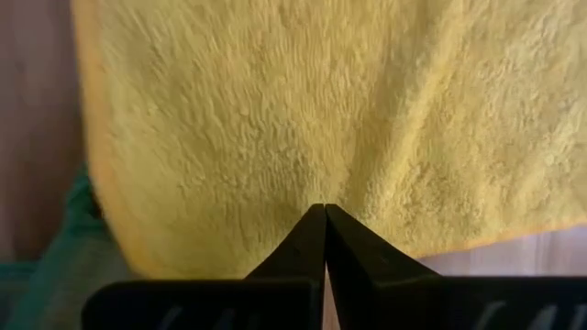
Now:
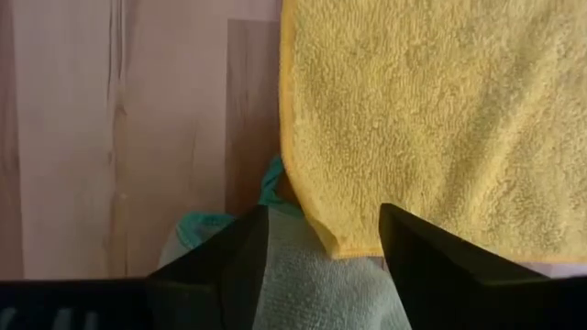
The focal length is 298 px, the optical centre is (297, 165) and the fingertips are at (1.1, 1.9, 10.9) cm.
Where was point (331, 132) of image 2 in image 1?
[182, 129]
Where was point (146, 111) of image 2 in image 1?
out of view
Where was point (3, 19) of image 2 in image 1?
out of view
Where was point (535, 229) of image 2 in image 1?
[454, 213]
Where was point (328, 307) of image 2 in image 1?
out of view
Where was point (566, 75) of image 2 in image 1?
[472, 31]
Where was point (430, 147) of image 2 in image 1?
[325, 133]
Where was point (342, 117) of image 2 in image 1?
[195, 107]
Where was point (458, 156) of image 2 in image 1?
[362, 141]
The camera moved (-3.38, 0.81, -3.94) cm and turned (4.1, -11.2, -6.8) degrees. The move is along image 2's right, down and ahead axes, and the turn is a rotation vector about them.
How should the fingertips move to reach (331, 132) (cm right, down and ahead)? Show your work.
Match in image 1: (182, 129)
Lens distortion: small
Corrected for the turn = (182, 129) rotated by (-4.1, 11.2, 6.8) degrees = (249, 143)
Shift in x = 249 - 331 = -82 px
Pixels from centre = 249 - 297 = -48 px
Depth = (focal length * move right - pixels from centre * move ahead) / shift = (298 * (-3.38) - (-48) * (-3.94)) / (-82) = (-1007.24 - 189.12) / (-82) = -1196.36 / (-82) = 14.6 cm
Right of the camera = (x - centre x) * depth / focal length = (331 - 297) * 14.6 / 298 = 1.7 cm
Down from the camera = (y - centre y) * depth / focal length = (132 - 165) * 14.6 / 298 = -1.6 cm
From the fingertips = (right, down, depth) - fingertips = (1.7, -1.6, 14.6) - (1.1, 1.9, 10.9) = (0.6, -3.5, 3.7) cm
Is that point where the fingertips would close? no
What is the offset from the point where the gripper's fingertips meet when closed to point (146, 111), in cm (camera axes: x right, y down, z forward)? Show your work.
Match in image 1: out of view, so can't triangulate
Estimated depth ~ 13.2 cm
Right of the camera = (x - centre x) * depth / focal length = (146 - 297) * 13.2 / 298 = -6.7 cm
Down from the camera = (y - centre y) * depth / focal length = (111 - 165) * 13.2 / 298 = -2.4 cm
From the fingertips = (right, down, depth) - fingertips = (-6.7, -2.4, 13.2) - (1.1, 1.9, 10.9) = (-7.8, -4.3, 2.3) cm
Is that point where the fingertips would close? no
